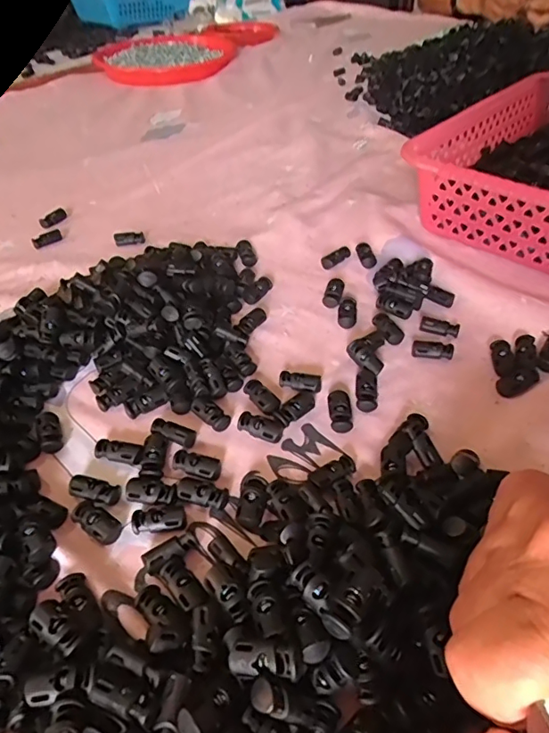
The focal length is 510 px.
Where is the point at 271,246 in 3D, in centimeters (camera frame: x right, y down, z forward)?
(-0.3, -10.9, 46.3)

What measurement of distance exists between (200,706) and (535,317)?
320mm

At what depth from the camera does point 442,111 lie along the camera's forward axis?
611 mm

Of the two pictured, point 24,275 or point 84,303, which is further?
point 24,275

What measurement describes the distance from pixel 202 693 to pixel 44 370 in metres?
0.232

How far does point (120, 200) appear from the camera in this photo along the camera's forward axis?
545 millimetres

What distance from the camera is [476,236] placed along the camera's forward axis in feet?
1.422

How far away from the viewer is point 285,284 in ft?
1.396

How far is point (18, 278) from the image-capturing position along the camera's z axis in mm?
441

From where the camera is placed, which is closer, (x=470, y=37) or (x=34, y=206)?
(x=34, y=206)

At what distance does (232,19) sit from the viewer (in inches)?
42.20

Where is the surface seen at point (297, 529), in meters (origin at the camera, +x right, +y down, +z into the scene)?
(0.011, 0.079, 0.246)

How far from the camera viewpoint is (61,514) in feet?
0.898

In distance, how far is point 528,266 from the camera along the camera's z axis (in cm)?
41.7

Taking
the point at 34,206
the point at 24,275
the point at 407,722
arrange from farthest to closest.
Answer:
the point at 34,206, the point at 24,275, the point at 407,722

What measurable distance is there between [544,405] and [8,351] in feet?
1.137

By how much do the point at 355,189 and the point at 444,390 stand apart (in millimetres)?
280

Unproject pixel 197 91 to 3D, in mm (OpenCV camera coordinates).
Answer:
(-120, -429, 793)

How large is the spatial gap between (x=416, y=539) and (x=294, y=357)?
162mm

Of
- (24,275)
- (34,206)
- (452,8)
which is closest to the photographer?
(24,275)

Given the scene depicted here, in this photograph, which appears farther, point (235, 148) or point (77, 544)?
point (235, 148)

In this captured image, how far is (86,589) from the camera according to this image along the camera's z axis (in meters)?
0.240

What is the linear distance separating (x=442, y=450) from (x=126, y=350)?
22.1cm
